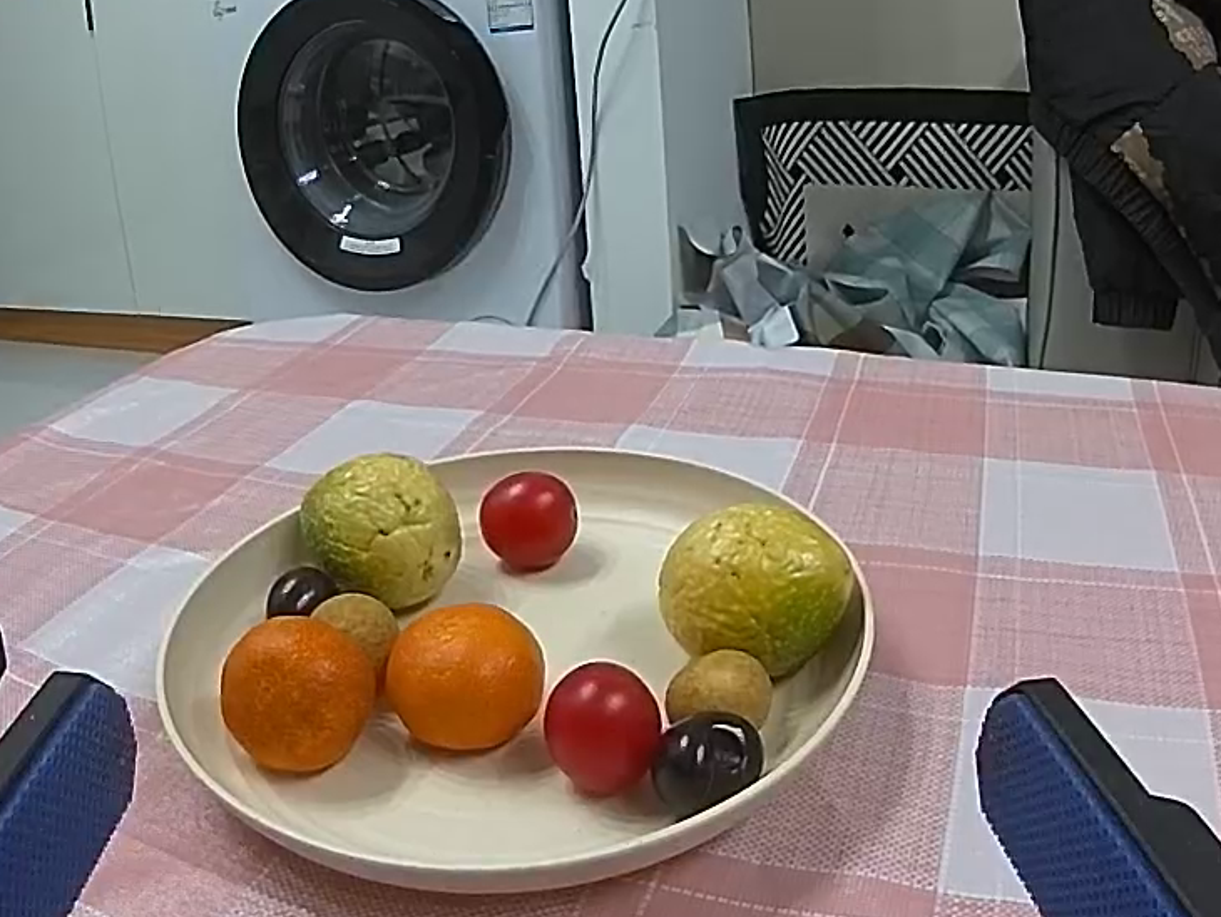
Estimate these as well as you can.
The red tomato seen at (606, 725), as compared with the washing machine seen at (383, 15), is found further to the right in the image.
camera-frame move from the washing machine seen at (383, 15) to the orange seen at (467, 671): 10 inches right, 27 inches down and 49 inches back
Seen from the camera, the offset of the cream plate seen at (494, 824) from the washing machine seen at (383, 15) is 10 inches right, 28 inches down and 50 inches back.
